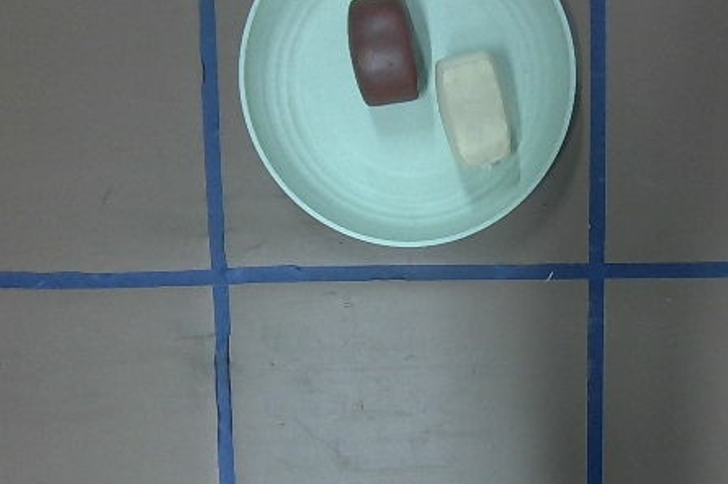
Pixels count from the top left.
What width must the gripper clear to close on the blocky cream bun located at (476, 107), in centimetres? 3.7 cm
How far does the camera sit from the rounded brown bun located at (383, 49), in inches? 16.9 in
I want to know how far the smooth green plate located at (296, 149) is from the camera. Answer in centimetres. 47.1 cm
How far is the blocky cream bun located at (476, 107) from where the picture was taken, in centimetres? 43.2 cm
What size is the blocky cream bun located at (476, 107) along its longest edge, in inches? 2.6 in
